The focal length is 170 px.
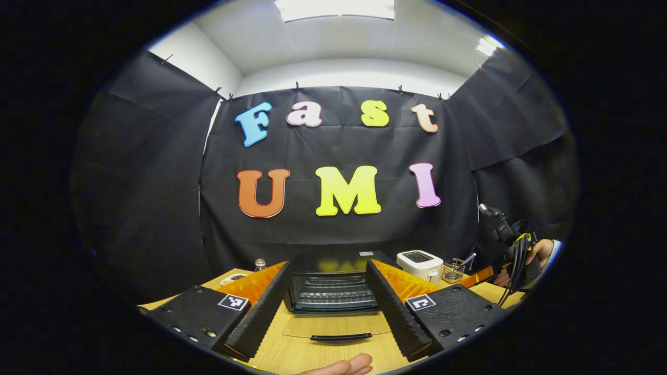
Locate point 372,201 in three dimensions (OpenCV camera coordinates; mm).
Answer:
(204, 59, 809)

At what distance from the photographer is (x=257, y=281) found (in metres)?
0.096

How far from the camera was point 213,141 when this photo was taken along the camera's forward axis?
2.712 feet

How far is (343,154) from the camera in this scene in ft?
2.921

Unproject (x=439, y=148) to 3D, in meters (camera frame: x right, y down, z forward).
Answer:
(0.656, -0.294, 0.827)

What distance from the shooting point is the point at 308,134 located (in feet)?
2.978

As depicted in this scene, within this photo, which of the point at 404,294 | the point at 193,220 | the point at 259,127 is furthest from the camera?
the point at 259,127

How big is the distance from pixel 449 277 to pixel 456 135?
0.969m

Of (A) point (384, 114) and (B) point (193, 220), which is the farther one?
(A) point (384, 114)

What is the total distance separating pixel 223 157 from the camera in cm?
84.0

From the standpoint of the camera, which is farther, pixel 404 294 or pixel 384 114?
pixel 384 114

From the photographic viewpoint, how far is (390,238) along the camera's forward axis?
30.05 inches

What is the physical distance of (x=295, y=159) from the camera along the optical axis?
0.877 metres

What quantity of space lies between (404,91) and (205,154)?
1.498 m

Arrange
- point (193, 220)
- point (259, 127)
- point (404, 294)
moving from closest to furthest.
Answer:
point (404, 294) → point (193, 220) → point (259, 127)

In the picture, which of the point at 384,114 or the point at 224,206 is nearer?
the point at 224,206

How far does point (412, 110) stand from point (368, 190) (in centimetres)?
74.3

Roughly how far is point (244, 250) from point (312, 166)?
0.642 metres

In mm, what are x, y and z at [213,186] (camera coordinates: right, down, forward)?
(-679, -31, 794)

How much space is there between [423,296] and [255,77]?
1792mm

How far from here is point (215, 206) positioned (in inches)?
30.83

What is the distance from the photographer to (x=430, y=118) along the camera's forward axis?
90.5 centimetres

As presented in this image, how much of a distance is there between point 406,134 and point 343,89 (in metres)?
0.583
